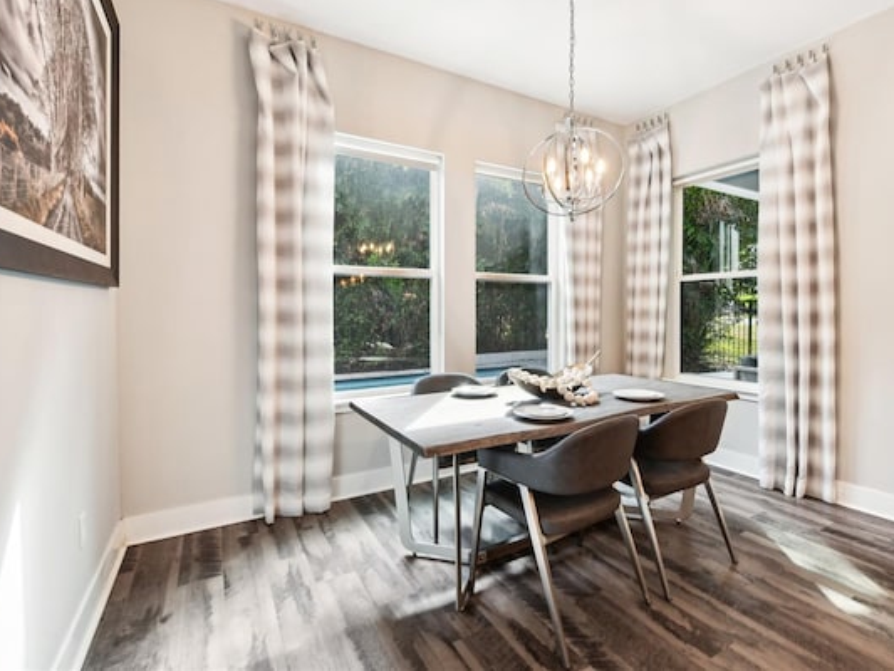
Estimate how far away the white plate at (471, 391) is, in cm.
263.3
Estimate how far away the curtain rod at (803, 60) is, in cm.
319.8
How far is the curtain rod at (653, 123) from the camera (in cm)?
425.0
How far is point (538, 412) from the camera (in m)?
2.150
